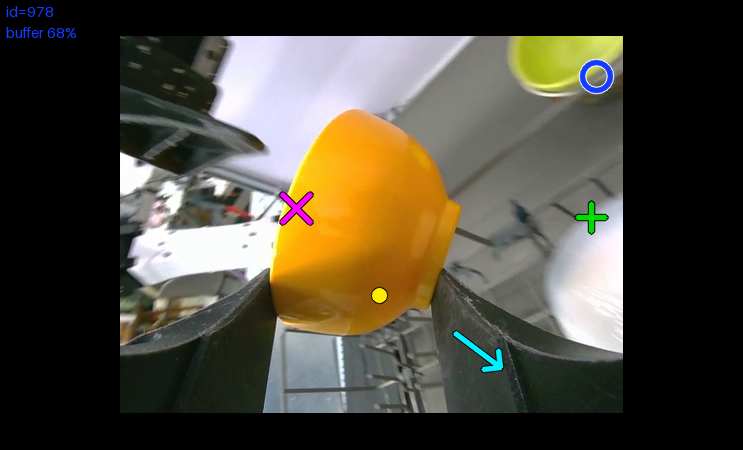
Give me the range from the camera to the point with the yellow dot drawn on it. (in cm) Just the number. 12.5
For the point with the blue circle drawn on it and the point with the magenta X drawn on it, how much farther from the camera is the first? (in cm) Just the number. 14.5
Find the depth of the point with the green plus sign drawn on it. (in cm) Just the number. 17.2
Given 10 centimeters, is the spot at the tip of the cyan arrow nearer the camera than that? Yes
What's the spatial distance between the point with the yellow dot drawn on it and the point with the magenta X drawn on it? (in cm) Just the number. 4.5
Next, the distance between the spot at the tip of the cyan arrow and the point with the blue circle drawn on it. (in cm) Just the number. 28.1
